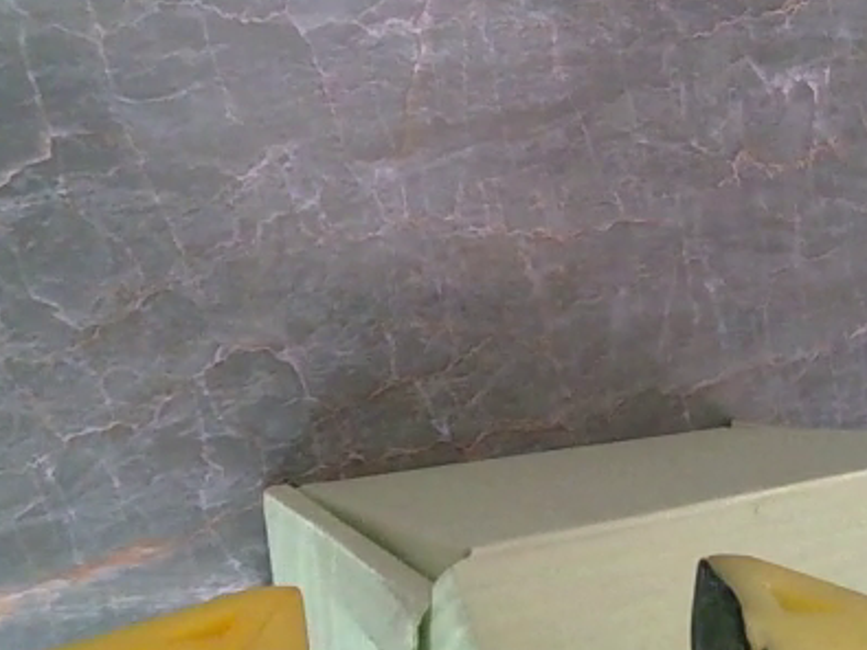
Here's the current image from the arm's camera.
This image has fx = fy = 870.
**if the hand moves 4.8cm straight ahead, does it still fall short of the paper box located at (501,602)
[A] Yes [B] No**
[B] No

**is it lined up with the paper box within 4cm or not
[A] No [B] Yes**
[B] Yes

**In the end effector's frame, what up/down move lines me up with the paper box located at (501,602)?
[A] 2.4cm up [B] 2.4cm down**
[B] 2.4cm down

